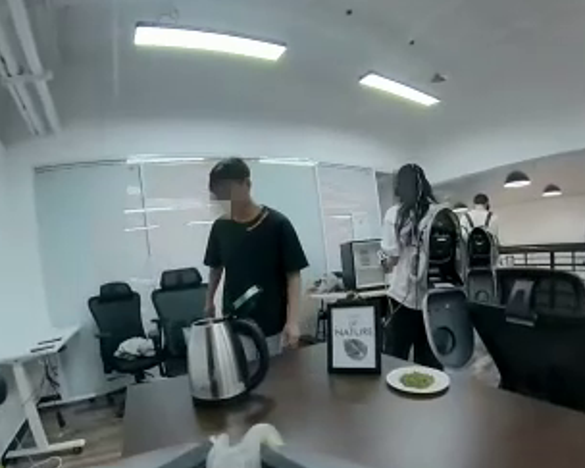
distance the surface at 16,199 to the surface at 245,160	2.52 meters.
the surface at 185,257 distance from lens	2.94 meters.
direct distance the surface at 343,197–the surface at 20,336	4.13 meters.
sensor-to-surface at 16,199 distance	2.12 meters.
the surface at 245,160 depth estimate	3.50 meters.
